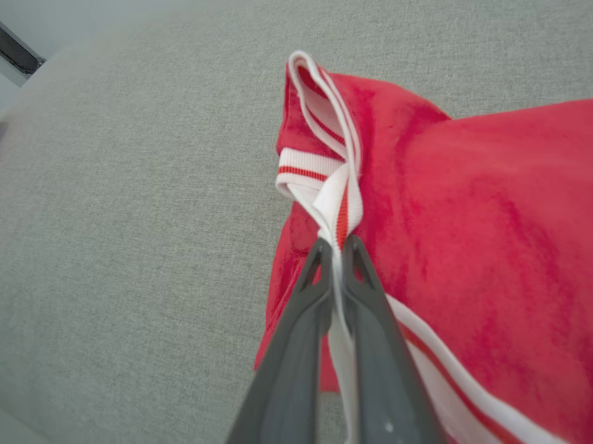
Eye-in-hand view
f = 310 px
From where this photo was taken, how far away is the spot at pixel (419, 17)?
It's about 8.7 inches away.
Depth to the spot at pixel (450, 148), please.
The spot at pixel (450, 148) sits about 5.6 inches away.
How far off is the spot at pixel (307, 110) from whoever took this picture?
Depth: 4.7 inches.
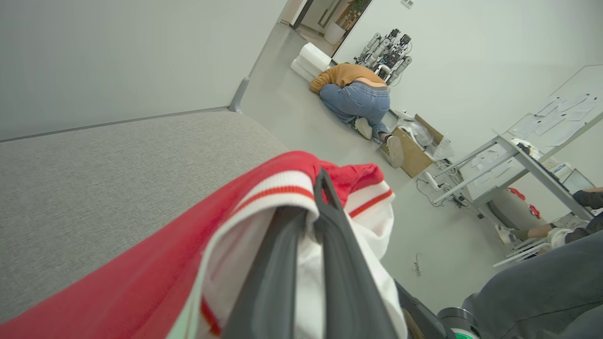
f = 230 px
From where this photo was taken, how far away is the spot at pixel (519, 178)?
It's about 92.2 inches away.
Depth to the spot at pixel (345, 154), please.
The spot at pixel (345, 154) sits about 66.8 inches away.
How far off is the spot at pixel (374, 41) from whoever took this picture?
Depth: 113.0 inches.
